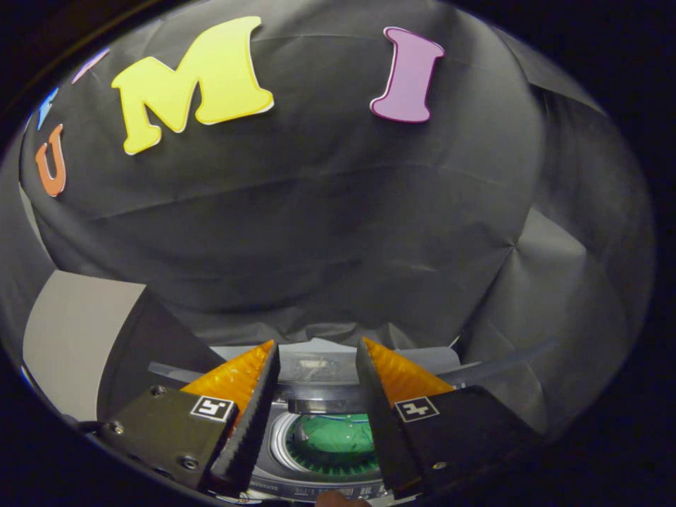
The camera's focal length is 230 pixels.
Query: Which is closer to the camera if you compare the point at (212, 153) and the point at (351, 224)?
Result: the point at (212, 153)
Query: Which is closer to the camera if you compare the point at (257, 286) and the point at (434, 136)?
Result: the point at (434, 136)
Query: Which is closer to the camera if you compare the point at (267, 177) and the point at (332, 258)?
Result: the point at (267, 177)
Query: What's the range from the camera to the point at (248, 360) in inches?
Result: approx. 4.3 in
Query: The point at (434, 136) is how far from the point at (351, 224) in inches?
Result: approx. 13.9 in
Query: Give me the direct distance from the point at (257, 286) to the point at (332, 258). Give it in inches.
Result: approx. 12.8 in
